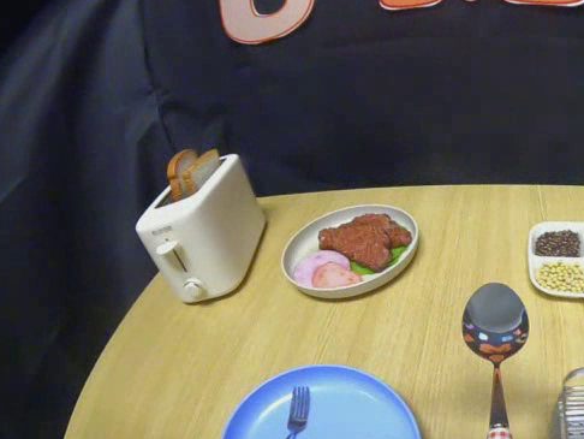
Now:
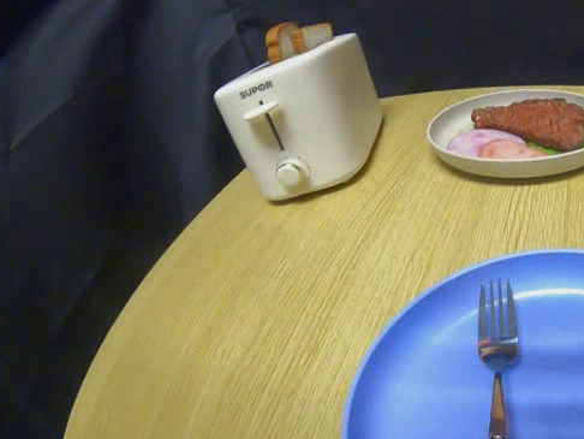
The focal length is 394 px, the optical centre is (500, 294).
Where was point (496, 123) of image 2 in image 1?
[333, 244]
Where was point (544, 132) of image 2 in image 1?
[360, 255]
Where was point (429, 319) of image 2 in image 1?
[261, 403]
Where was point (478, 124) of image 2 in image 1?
[322, 244]
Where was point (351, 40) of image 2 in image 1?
[234, 164]
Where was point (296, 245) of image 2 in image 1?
[200, 341]
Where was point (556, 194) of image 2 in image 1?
[358, 310]
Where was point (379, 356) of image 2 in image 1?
[235, 423]
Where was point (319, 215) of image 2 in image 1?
[214, 317]
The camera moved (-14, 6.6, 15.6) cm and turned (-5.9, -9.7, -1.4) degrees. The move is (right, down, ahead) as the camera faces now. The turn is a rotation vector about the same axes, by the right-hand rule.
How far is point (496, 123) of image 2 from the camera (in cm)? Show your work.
In image 1: (333, 244)
Lens distortion: too large to triangulate
Depth ~ 38.1 cm
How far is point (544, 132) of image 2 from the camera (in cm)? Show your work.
In image 1: (360, 255)
Lens distortion: too large to triangulate
Depth ~ 35.7 cm
